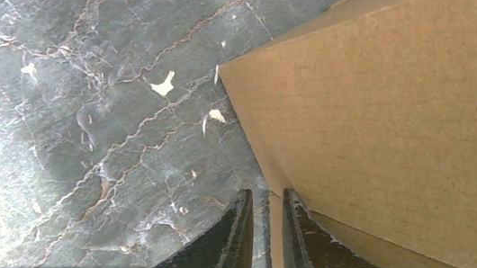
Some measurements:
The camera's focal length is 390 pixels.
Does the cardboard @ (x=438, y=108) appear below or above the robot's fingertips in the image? above
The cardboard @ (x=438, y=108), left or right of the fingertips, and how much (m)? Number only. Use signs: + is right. 0.036
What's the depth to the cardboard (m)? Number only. 0.080
